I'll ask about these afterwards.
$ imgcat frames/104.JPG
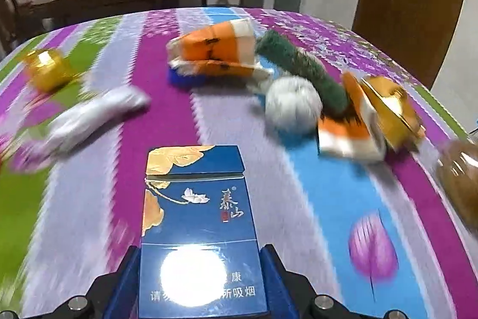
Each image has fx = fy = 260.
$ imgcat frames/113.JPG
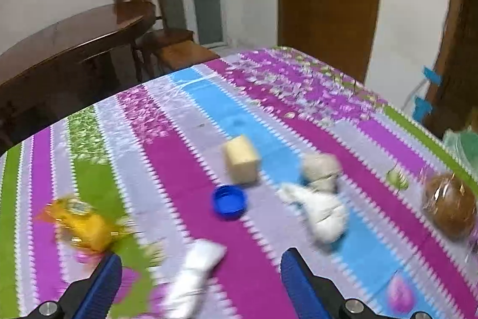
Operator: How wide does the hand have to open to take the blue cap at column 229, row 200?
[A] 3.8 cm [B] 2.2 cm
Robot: A
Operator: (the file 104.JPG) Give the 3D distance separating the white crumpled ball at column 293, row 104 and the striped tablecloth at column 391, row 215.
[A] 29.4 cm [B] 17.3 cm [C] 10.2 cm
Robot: C
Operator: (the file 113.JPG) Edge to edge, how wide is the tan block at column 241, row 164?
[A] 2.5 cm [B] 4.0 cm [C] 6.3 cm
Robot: B
